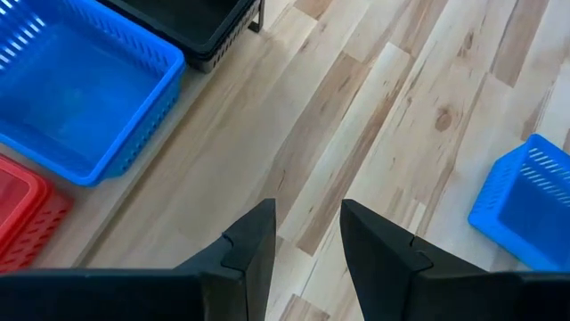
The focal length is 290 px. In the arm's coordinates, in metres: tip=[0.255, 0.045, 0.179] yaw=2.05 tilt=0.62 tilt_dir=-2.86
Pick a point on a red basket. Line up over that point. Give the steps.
Red basket: pixel (34, 206)
Spot straight below the gripper: (271, 230)
Gap right in the picture ≈ -0.155 m
Gap up in the picture ≈ 0.010 m
Picture right, in the arm's axes = (cos(yaw), sin(yaw)) = (cos(2.05), sin(2.05)) = (-0.461, 0.887)
Picture up, in the arm's axes = (-sin(yaw), cos(yaw)) = (-0.887, -0.461)
Move = gap right × picture right + gap up × picture up = -0.155 × (-0.461, 0.887) + 0.010 × (-0.887, -0.461) = (0.063, -0.142) m
Goal = tip + move = (0.255, 0.045) + (0.063, -0.142) = (0.318, -0.097) m
Length of the move = √(0.063² + (-0.142)²) = 0.155 m
Lined up to begin with (within 0.02 m)? 0.155 ≥ 0.02, so no
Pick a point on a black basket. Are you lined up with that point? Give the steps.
Black basket: pixel (200, 25)
Spot straight below the gripper: (271, 230)
Gap right in the picture ≈ -0.083 m
Gap up in the picture ≈ 0.212 m
Picture right, in the arm's axes = (cos(yaw), sin(yaw)) = (cos(2.05), sin(2.05)) = (-0.461, 0.887)
Picture up, in the arm's axes = (-sin(yaw), cos(yaw)) = (-0.887, -0.461)
Move = gap right × picture right + gap up × picture up = -0.083 × (-0.461, 0.887) + 0.212 × (-0.887, -0.461) = (-0.150, -0.171) m
Goal = tip + move = (0.255, 0.045) + (-0.150, -0.171) = (0.105, -0.126) m
Length of the move = √((-0.150)² + (-0.171)²) = 0.227 m
Lined up (within 0.02 m)? 0.227 ≥ 0.02, so no
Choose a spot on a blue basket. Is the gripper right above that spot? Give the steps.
Blue basket: pixel (519, 214)
Spot straight below the gripper: (271, 230)
Gap right in the picture ≈ 0.294 m
Gap up in the picture ≈ 0.019 m
Picture right, in the arm's axes = (cos(yaw), sin(yaw)) = (cos(2.05), sin(2.05)) = (-0.461, 0.887)
Picture up, in the arm's axes = (-sin(yaw), cos(yaw)) = (-0.887, -0.461)
Move = gap right × picture right + gap up × picture up = 0.294 × (-0.461, 0.887) + 0.019 × (-0.887, -0.461) = (-0.152, 0.252) m
Goal = tip + move = (0.255, 0.045) + (-0.152, 0.252) = (0.103, 0.297) m
Length of the move = √((-0.152)² + 0.252²) = 0.294 m
Lined up (within 0.02 m)? 0.294 ≥ 0.02, so no
